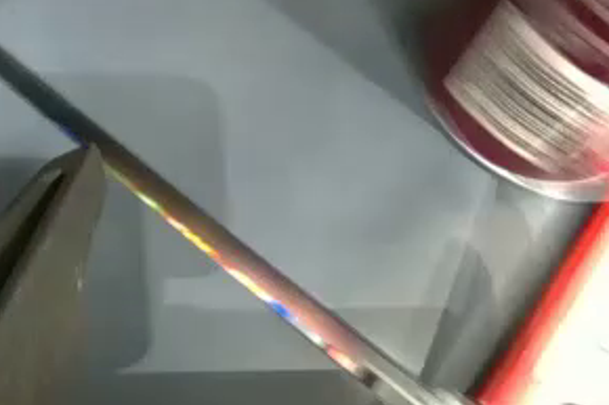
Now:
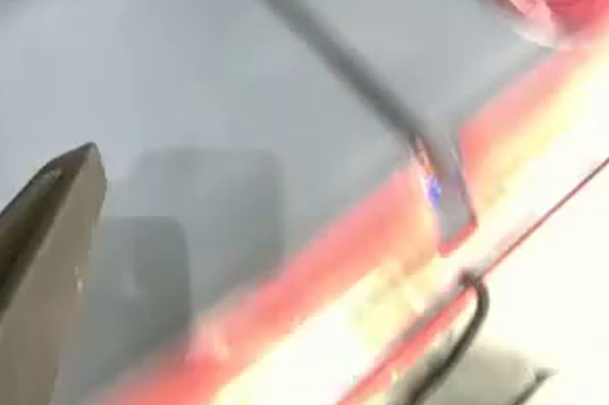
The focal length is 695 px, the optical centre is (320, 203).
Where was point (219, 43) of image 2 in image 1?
hidden
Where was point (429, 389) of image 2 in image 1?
hidden
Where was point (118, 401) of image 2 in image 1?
out of view
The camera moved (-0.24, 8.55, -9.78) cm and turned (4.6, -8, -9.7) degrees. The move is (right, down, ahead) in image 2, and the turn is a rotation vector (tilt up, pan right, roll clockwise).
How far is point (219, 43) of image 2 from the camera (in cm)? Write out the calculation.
Same point in image 1: hidden, so can't triangulate
Depth by eye: about 25.1 cm
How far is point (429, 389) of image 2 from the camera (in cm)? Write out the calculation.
Same point in image 1: hidden, so can't triangulate
Depth by eye: about 112.0 cm
